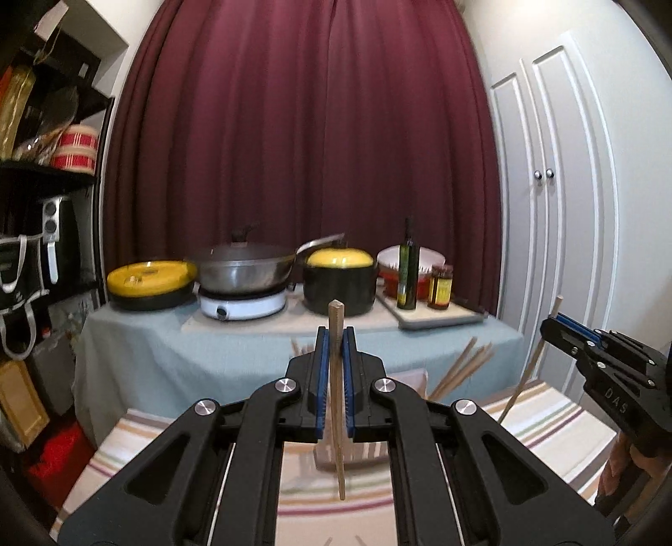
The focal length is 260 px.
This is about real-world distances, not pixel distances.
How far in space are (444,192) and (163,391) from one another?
1242mm

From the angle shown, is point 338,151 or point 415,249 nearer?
point 415,249

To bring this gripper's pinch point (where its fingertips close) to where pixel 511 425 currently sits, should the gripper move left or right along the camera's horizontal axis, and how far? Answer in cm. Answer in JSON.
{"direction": "right", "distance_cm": 35.9}

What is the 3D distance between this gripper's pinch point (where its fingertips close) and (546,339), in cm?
16.5

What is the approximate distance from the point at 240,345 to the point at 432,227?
90.1cm

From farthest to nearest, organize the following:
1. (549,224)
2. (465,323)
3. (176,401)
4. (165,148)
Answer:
(165,148) → (549,224) → (465,323) → (176,401)

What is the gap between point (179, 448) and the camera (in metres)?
0.048

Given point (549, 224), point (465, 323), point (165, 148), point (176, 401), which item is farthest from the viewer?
point (165, 148)

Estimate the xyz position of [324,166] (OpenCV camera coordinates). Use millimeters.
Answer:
(-48, -414, 968)

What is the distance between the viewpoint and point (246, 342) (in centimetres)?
56.8

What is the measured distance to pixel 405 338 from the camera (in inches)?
24.56

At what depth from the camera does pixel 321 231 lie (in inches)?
40.55

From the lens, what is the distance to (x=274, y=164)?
955 mm

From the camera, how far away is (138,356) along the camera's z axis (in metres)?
0.479

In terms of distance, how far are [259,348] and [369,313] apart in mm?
331

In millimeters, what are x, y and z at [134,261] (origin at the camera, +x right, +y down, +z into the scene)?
(-884, -42, 880)

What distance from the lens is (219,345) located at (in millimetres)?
546

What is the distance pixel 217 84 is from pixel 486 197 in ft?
4.119

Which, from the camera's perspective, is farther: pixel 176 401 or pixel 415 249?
pixel 415 249

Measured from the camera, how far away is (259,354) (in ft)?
1.806

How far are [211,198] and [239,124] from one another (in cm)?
34.2

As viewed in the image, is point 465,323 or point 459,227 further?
point 459,227

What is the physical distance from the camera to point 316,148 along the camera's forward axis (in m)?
0.966

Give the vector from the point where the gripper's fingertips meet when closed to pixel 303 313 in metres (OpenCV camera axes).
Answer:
(-0.095, 0.083, 0.596)

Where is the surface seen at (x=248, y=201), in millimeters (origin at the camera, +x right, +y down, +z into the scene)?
(-358, -285, 984)

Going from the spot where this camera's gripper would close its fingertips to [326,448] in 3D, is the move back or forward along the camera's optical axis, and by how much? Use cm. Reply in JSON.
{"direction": "forward", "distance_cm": 18.5}

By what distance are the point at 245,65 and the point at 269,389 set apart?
50.92 inches
